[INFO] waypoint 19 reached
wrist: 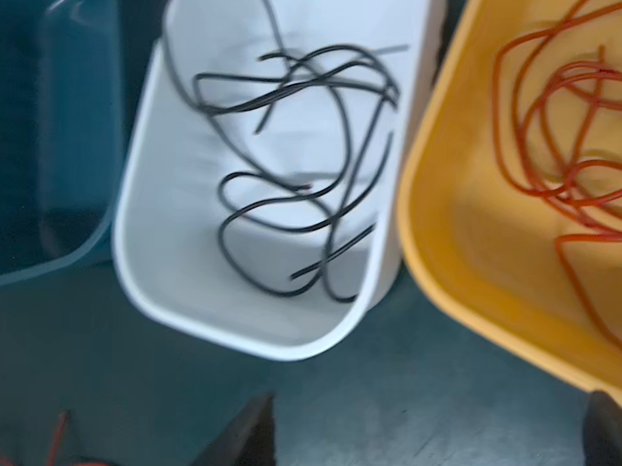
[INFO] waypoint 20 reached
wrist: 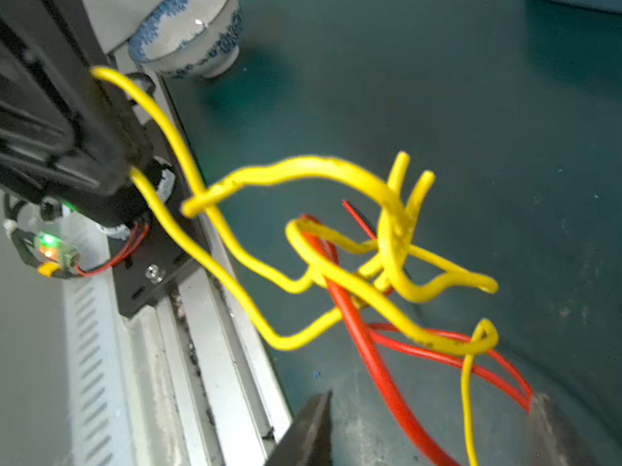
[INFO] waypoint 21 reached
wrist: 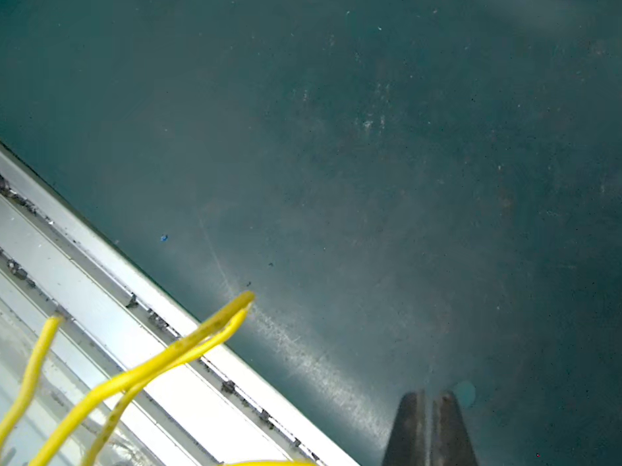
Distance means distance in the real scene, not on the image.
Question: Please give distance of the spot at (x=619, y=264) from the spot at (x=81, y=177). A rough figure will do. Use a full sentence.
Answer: Between the spot at (x=619, y=264) and the spot at (x=81, y=177), the distance is 33 centimeters.

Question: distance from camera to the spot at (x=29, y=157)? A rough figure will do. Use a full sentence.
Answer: The depth of the spot at (x=29, y=157) is 35 centimeters.

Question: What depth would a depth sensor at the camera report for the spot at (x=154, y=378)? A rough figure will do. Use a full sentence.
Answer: Measured from the camera, the spot at (x=154, y=378) is 29 centimeters away.

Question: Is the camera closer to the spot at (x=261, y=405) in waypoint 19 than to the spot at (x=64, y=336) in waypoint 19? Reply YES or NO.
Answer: YES.

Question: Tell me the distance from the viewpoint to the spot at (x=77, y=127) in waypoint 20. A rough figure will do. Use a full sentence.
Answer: The spot at (x=77, y=127) in waypoint 20 appears at a camera distance of 13 centimeters.

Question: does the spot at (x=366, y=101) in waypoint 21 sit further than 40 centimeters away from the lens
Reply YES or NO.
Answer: NO.

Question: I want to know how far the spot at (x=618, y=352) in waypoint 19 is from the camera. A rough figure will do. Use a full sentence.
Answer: By my estimate, the spot at (x=618, y=352) in waypoint 19 is 20 centimeters from the camera.

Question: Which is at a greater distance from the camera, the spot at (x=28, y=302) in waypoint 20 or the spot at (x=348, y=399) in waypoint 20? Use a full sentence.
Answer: When the spot at (x=28, y=302) in waypoint 20 and the spot at (x=348, y=399) in waypoint 20 are compared by camera distance, the farther is the spot at (x=28, y=302) in waypoint 20.

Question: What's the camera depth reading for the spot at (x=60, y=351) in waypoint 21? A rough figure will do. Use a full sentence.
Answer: Seen from the camera, the spot at (x=60, y=351) in waypoint 21 lies at a depth of 31 centimeters.

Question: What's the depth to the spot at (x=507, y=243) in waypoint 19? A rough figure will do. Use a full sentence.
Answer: The camera sees the spot at (x=507, y=243) in waypoint 19 at a depth of 23 centimeters.

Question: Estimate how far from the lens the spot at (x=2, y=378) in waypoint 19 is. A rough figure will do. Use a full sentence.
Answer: The camera is separated from the spot at (x=2, y=378) in waypoint 19 by 44 centimeters.

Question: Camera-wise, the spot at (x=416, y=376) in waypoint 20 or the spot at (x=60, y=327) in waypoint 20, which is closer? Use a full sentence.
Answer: Of the spot at (x=416, y=376) in waypoint 20 and the spot at (x=60, y=327) in waypoint 20, the lower depth value goes to the spot at (x=416, y=376) in waypoint 20.

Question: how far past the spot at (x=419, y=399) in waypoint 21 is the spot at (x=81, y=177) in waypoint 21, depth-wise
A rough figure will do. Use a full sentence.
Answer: The camera's distance to the spot at (x=81, y=177) in waypoint 21 is greater than its distance to the spot at (x=419, y=399) in waypoint 21 by 24 centimeters.

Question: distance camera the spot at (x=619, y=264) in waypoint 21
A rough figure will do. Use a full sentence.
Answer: Looking through the camera, the spot at (x=619, y=264) in waypoint 21 is about 20 centimeters away.

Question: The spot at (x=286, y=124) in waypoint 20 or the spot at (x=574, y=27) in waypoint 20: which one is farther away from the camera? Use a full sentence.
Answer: Between the spot at (x=286, y=124) in waypoint 20 and the spot at (x=574, y=27) in waypoint 20, the one lying at greater depth is the spot at (x=286, y=124) in waypoint 20.

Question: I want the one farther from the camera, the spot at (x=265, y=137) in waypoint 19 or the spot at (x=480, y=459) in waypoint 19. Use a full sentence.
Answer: Out of the spot at (x=265, y=137) in waypoint 19 and the spot at (x=480, y=459) in waypoint 19, the one further from the camera is the spot at (x=265, y=137) in waypoint 19.

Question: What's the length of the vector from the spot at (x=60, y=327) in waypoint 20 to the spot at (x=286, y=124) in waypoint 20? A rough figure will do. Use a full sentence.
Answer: Going straight from the spot at (x=60, y=327) in waypoint 20 to the spot at (x=286, y=124) in waypoint 20 covers 22 centimeters.

